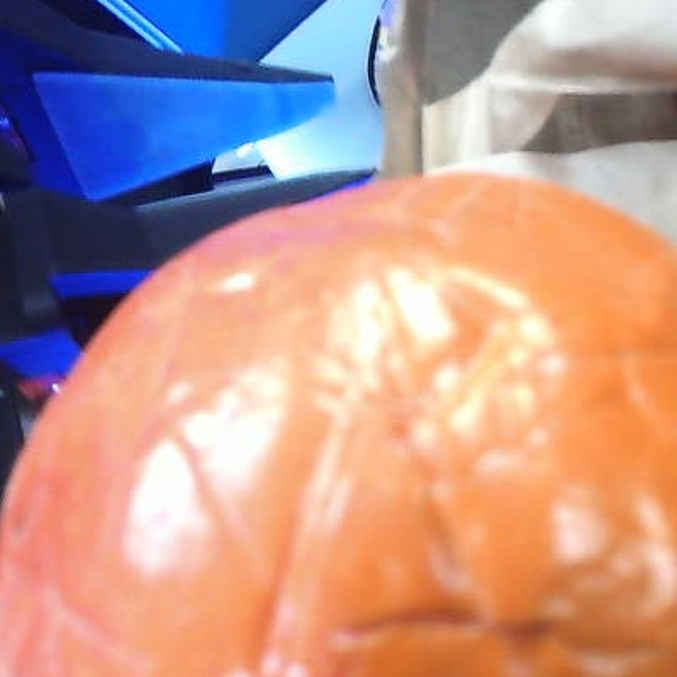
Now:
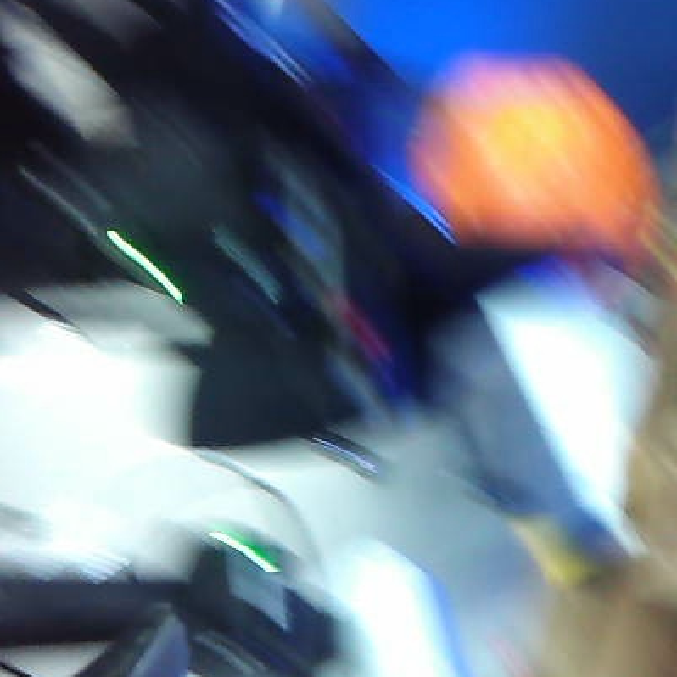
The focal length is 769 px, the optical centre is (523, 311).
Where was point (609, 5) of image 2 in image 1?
out of view
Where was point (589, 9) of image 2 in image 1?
out of view
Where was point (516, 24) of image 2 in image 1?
out of view
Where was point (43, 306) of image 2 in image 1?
moved
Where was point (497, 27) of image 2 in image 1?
out of view
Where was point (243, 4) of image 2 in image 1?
moved
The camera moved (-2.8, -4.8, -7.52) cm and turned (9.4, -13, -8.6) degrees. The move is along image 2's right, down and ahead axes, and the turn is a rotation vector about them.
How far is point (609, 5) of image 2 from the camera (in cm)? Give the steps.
Same point in image 1: out of view, so can't triangulate
Depth by eye ≈ 51.5 cm
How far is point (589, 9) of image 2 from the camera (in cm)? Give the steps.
Same point in image 1: out of view, so can't triangulate
Depth by eye ≈ 51.1 cm
